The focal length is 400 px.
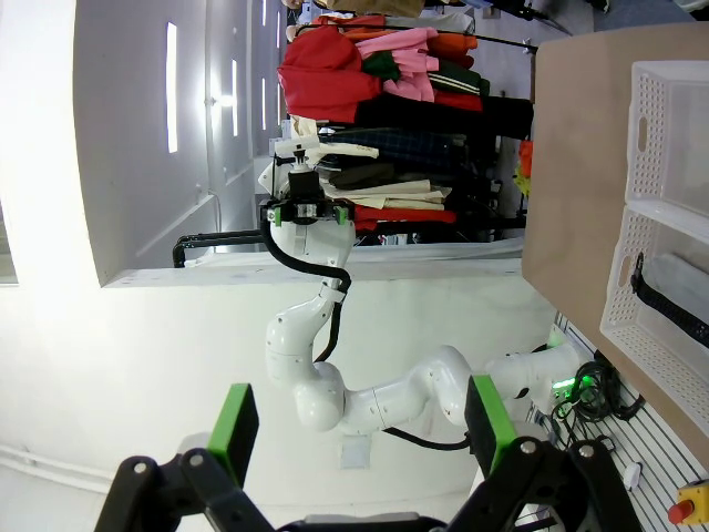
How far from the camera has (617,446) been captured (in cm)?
72.2

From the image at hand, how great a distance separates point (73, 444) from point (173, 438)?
2.877 ft

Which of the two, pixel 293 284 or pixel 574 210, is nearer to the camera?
pixel 574 210

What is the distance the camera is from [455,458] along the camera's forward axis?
2330 millimetres

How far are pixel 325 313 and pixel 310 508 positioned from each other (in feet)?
7.220

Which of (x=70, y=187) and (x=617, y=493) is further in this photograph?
(x=70, y=187)

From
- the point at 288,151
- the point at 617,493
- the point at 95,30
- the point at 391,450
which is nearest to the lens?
the point at 617,493

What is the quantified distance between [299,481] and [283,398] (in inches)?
27.63

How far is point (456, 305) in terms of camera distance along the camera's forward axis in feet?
6.620

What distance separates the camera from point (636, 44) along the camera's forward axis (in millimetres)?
461

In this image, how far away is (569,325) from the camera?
0.966 metres

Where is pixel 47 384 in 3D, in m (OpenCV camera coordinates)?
(-1.984, 0.699, 1.939)

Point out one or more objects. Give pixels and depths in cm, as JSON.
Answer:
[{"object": "pouch", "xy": [678, 277], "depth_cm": 45.5}]

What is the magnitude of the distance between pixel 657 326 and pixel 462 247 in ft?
6.232

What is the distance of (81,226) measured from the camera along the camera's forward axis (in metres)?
1.658

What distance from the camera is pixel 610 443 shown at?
29.11 inches

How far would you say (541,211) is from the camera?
0.852m

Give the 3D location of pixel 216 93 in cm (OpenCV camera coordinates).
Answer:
(-151.0, -191.4, 379.1)
